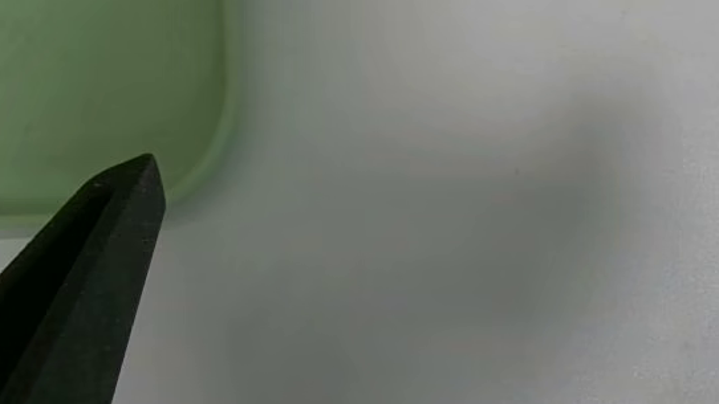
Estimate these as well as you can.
**Find the depth of the surface at 325,78. Measure in cm. Leave out the unit.**
22

**The surface at 525,62 is how far from the camera (cm)? Leave out the unit.**
21

**If I drew a straight line from the surface at 604,102 to the surface at 216,400, how long would it be (cm)? Leave out the unit.**
12

**From this vantage point, how far off is the surface at 604,102 (cm)? Leave out the unit.**
21

